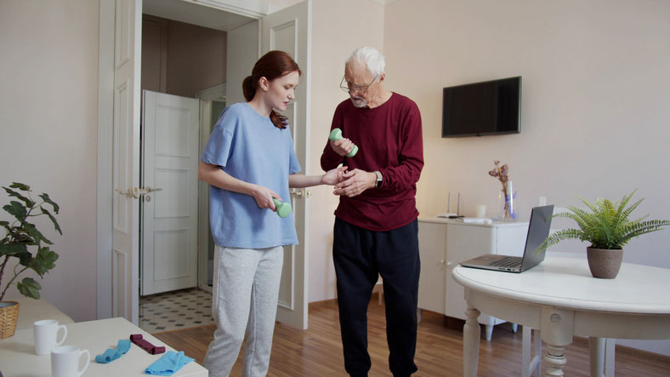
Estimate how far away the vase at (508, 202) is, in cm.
378.3
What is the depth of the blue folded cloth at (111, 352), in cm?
141.1
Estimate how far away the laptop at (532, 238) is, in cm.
181.9
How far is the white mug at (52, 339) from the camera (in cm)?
147.7
